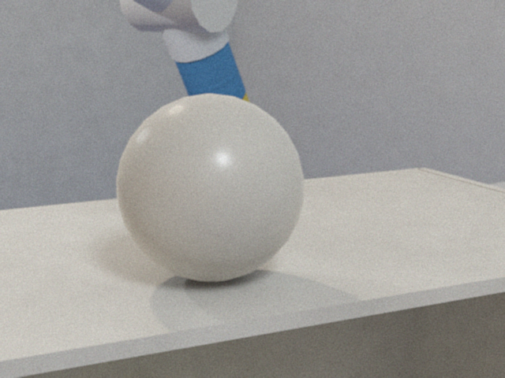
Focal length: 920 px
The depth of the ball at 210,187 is 11.7 inches.
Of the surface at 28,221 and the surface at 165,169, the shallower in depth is the surface at 165,169.
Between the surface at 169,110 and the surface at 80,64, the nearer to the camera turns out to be the surface at 169,110.
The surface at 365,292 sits 12.5 inches from the camera.
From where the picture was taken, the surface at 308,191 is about 19.1 inches away.
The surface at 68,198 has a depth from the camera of 144.5 inches.
